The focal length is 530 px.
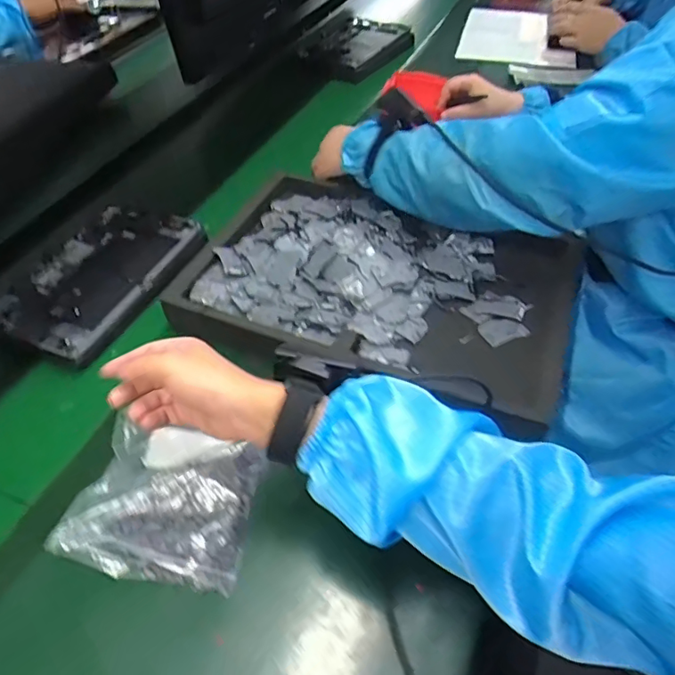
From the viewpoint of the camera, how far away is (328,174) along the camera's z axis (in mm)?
731

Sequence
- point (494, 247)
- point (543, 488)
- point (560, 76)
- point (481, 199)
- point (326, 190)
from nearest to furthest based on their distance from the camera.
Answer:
point (543, 488)
point (481, 199)
point (494, 247)
point (326, 190)
point (560, 76)

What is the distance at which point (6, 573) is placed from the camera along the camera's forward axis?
43.1 cm

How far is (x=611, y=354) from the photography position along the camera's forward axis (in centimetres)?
70.2

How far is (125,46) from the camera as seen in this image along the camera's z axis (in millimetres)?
1163

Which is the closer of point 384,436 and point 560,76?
point 384,436

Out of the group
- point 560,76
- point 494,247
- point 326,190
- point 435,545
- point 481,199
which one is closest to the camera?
point 435,545

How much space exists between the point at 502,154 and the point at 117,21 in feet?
4.185

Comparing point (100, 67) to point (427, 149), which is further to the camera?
point (100, 67)

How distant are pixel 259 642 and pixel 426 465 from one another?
0.197 m

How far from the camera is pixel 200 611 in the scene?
0.413m

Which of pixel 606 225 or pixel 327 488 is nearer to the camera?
pixel 327 488

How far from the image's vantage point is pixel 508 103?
0.760m

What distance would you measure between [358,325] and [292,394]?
0.675 ft

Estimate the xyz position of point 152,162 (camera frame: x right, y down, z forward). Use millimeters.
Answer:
(-356, -337, 1011)

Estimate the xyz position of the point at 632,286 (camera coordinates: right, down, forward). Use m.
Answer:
(0.341, -0.059, 0.607)

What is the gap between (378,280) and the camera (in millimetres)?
611

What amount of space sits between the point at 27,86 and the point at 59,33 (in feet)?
1.576

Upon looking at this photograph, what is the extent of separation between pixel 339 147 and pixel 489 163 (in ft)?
0.799

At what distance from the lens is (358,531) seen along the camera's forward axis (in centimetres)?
37.2

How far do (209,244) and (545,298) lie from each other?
0.409m

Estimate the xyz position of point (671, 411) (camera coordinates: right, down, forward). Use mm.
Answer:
(448, 100, 705)

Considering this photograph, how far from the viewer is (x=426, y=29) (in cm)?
131.5
